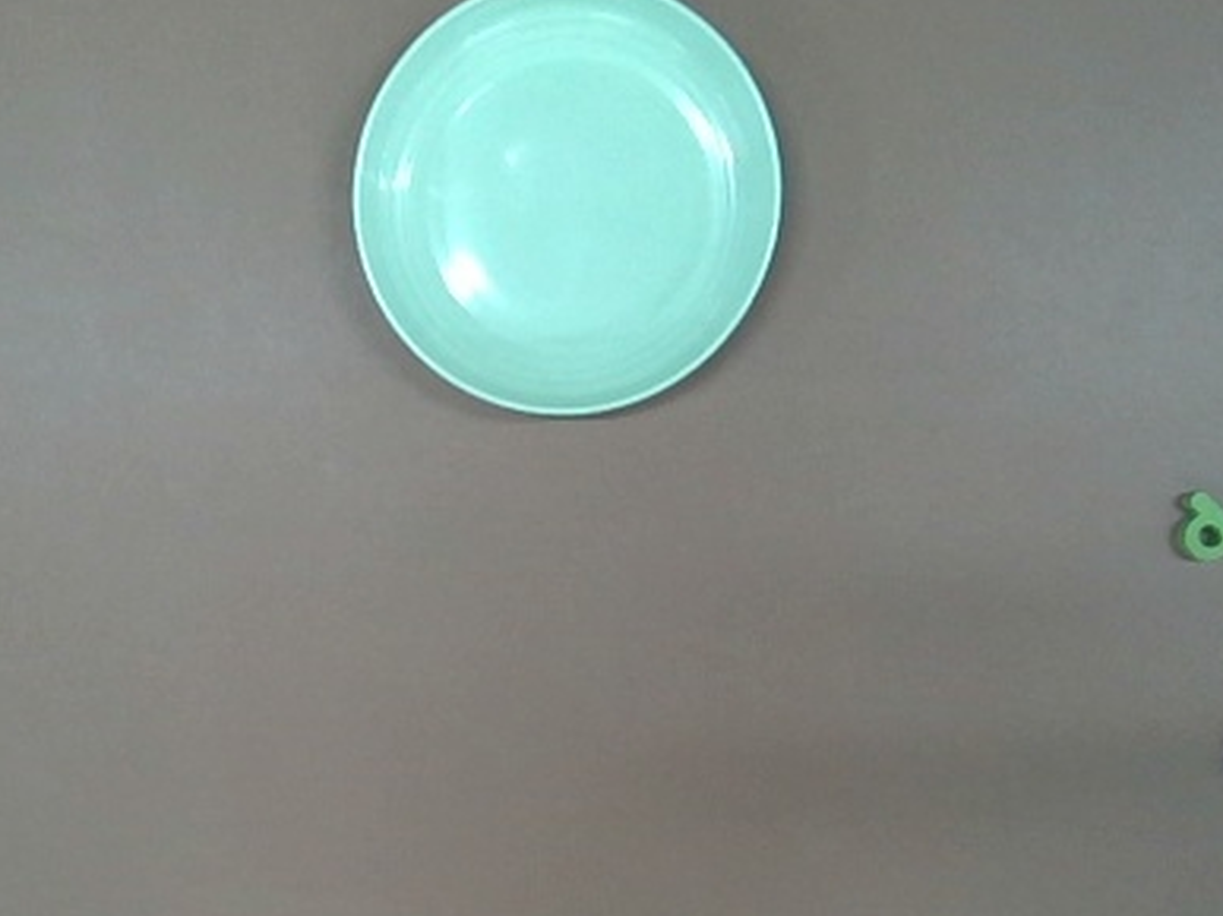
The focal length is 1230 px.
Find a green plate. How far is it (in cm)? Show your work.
Pixel: (570, 172)
Edges: (355, 194), (778, 194)
Size in pixels = 778 - 355 = 423 px
True size ≈ 19.9 cm
Distance = focal length * true size / size in pixels = 1230 * 19.9 / 423 = 57.9 cm
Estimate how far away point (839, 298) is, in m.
0.60
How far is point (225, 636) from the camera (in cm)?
64.2
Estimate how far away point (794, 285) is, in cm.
59.8
